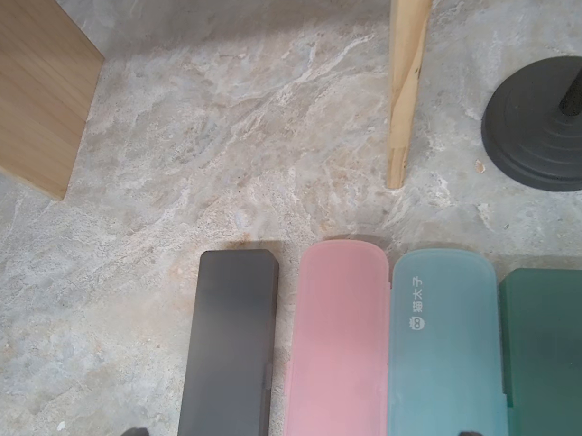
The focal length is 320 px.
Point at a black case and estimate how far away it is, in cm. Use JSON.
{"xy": [224, 420], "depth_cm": 25.2}
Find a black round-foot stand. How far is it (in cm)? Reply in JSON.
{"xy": [556, 151], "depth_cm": 24.9}
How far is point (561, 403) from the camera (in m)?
0.205
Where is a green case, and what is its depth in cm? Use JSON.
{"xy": [578, 420], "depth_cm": 20.1}
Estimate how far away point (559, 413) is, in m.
0.204
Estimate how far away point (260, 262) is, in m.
0.281
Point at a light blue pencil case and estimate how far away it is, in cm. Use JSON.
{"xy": [445, 396], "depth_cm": 22.5}
